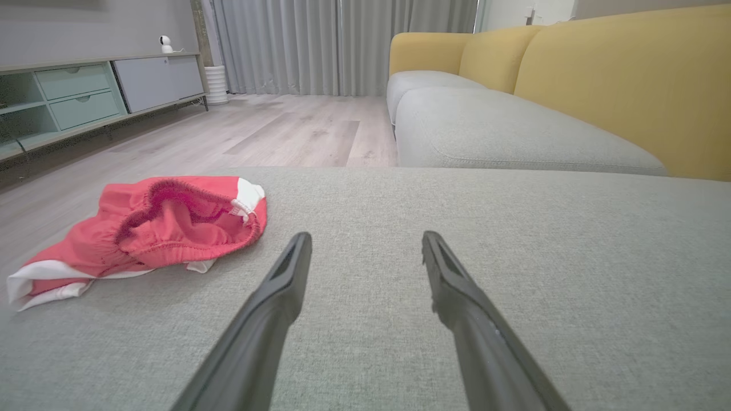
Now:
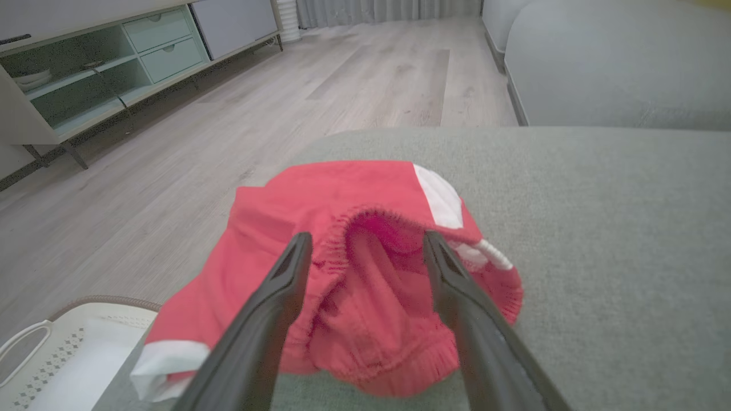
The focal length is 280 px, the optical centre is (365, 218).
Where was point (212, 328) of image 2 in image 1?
[71, 254]
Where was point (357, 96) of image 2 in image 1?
[273, 153]
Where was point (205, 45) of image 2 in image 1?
[123, 99]
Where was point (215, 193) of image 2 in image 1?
hidden
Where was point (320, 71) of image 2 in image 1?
[241, 130]
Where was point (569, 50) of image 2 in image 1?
[417, 123]
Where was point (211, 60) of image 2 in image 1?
[129, 113]
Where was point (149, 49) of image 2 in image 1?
[61, 97]
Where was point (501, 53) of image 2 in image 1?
[393, 126]
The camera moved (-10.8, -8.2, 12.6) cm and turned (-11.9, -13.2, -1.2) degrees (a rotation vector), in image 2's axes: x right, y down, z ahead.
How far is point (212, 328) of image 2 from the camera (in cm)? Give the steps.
Same point in image 1: (71, 254)
Lens distortion: too large to triangulate
Estimated depth ~ 13.5 cm
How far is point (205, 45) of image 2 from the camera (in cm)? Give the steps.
Same point in image 1: (123, 99)
Lens distortion: too large to triangulate
Estimated depth ~ 169.5 cm
